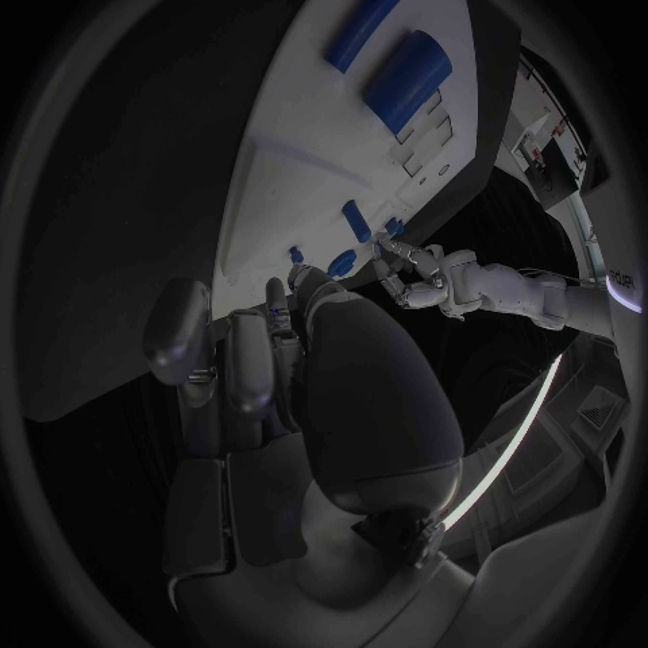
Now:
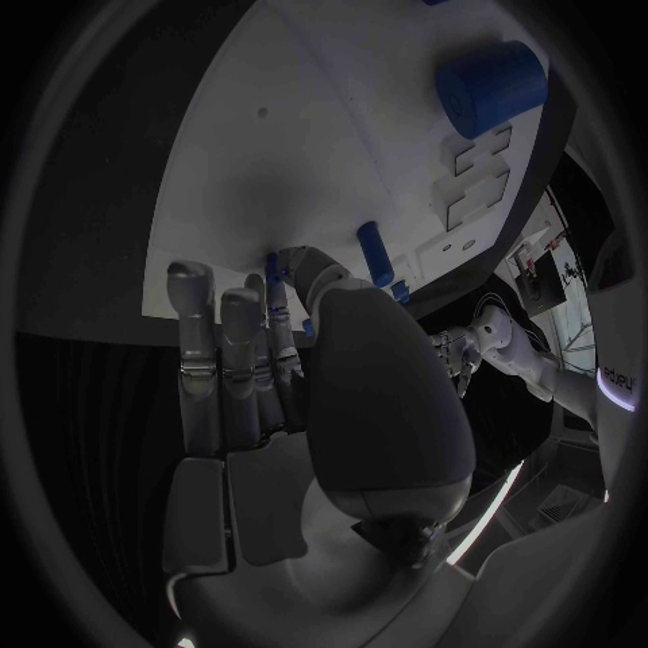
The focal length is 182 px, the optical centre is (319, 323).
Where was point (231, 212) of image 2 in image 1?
[266, 238]
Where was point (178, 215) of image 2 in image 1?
[238, 252]
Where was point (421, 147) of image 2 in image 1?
[370, 139]
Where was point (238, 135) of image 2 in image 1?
[263, 205]
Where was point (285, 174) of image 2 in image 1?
[291, 208]
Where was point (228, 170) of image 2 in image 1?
[262, 221]
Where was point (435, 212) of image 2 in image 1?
[399, 166]
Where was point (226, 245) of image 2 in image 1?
[265, 254]
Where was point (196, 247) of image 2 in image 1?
[249, 263]
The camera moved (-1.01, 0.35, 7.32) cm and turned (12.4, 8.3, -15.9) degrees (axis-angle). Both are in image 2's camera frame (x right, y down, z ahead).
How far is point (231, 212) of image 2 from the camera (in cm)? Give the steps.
In image 1: (266, 238)
Lens distortion: too large to triangulate
Depth ≈ 7.7 cm
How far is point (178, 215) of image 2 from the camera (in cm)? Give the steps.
In image 1: (238, 252)
Lens distortion: too large to triangulate
Depth ≈ 6.4 cm
